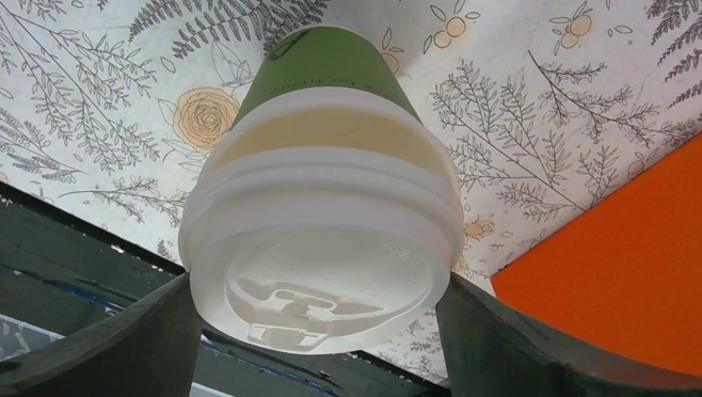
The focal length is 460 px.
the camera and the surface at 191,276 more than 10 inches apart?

No

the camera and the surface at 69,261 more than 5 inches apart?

Yes

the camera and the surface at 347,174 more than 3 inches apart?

Yes

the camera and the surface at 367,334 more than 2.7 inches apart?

Yes

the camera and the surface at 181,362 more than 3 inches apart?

Yes

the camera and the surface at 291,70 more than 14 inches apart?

No

